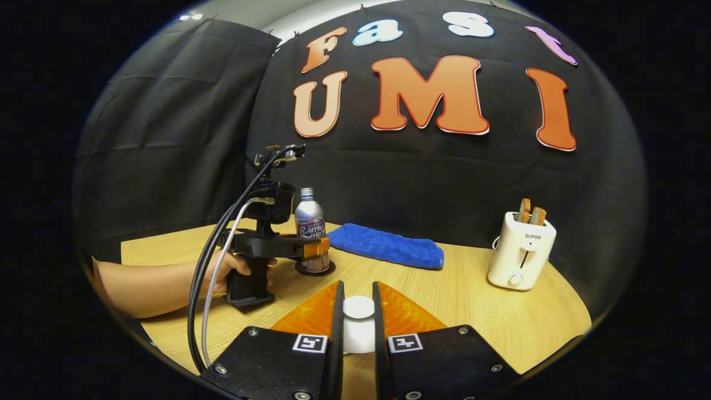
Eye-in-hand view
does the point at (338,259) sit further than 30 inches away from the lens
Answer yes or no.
No.
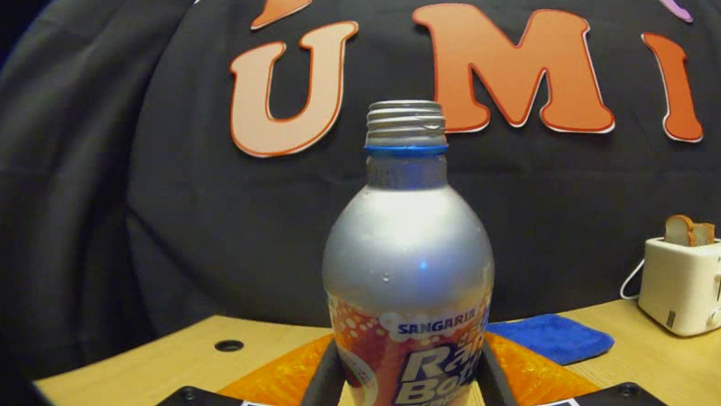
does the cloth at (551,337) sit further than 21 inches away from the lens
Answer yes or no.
No.
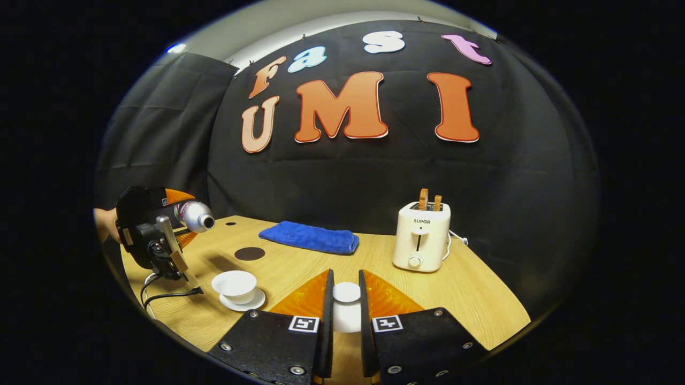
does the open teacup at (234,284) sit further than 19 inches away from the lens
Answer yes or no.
No.
